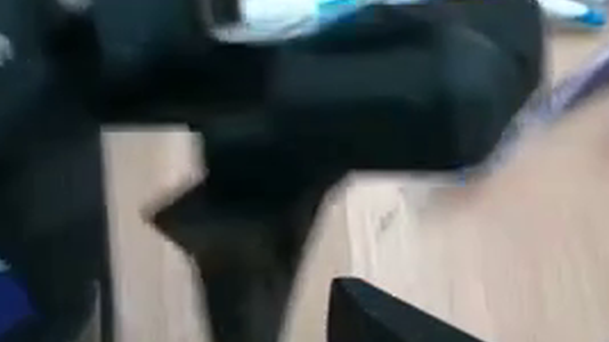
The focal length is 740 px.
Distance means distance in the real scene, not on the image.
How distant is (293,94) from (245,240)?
0.119ft

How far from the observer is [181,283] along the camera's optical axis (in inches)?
10.57

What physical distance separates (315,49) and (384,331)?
5.3cm

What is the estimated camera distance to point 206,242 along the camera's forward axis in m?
0.148

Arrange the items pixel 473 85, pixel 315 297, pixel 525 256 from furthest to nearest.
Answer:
pixel 525 256 > pixel 315 297 > pixel 473 85

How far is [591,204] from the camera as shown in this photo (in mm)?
320

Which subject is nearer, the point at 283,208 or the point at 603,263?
the point at 283,208

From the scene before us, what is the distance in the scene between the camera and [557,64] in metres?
0.373

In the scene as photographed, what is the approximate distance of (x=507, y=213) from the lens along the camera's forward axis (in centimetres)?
31.1

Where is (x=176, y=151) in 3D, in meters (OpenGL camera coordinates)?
(-0.054, 0.008, -0.310)

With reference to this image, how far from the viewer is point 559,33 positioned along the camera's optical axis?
39.0 cm

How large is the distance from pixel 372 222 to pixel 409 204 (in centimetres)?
1.8

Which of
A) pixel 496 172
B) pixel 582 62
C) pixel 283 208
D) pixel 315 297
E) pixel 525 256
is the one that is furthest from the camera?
pixel 582 62

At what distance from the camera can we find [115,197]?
290 mm

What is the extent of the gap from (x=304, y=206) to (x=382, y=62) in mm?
34

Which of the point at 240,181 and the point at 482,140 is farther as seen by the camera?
the point at 240,181

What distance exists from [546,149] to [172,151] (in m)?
0.156

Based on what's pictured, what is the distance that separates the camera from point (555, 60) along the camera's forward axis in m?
0.375

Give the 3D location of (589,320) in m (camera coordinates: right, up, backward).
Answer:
(0.096, -0.052, -0.283)

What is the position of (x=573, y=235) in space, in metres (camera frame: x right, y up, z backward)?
(0.099, -0.025, -0.308)

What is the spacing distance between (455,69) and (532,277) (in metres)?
0.196

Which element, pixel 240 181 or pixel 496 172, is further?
pixel 496 172

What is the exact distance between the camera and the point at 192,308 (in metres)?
0.262
